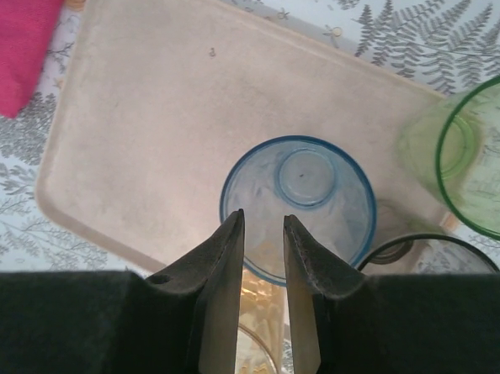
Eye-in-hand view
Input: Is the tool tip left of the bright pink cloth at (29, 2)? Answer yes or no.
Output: No.
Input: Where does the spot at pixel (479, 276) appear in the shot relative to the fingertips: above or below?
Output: Below.
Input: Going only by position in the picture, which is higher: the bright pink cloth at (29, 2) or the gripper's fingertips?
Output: The bright pink cloth at (29, 2).
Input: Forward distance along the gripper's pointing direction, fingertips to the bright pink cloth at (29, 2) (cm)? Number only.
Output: 23.8
